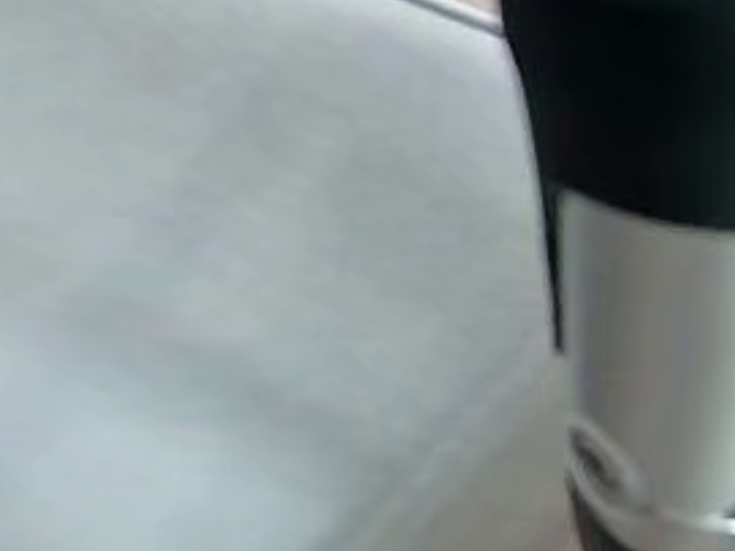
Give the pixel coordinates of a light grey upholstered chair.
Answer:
(93, 340)

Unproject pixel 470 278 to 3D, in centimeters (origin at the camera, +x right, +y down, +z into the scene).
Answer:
(4.9, 0.1, 44.2)

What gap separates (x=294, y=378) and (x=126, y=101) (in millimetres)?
166

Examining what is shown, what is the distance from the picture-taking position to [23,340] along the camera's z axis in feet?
1.329

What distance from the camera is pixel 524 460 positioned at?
49.7 cm

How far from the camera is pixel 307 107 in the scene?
0.400m

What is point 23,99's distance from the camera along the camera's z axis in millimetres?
372

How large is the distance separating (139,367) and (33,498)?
0.307ft

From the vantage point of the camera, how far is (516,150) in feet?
1.395

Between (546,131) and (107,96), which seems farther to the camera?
(107,96)

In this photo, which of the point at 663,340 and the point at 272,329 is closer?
the point at 663,340

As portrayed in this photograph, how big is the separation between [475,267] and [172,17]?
7.62 inches

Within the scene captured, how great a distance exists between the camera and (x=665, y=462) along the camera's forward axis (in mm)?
103

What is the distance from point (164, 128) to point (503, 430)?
0.243m

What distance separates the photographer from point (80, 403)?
16.59 inches

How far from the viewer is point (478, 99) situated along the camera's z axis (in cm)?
41.4

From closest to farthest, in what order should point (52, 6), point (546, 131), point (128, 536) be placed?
point (546, 131)
point (52, 6)
point (128, 536)

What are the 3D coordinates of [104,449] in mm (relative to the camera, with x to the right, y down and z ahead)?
(-138, 92, 432)
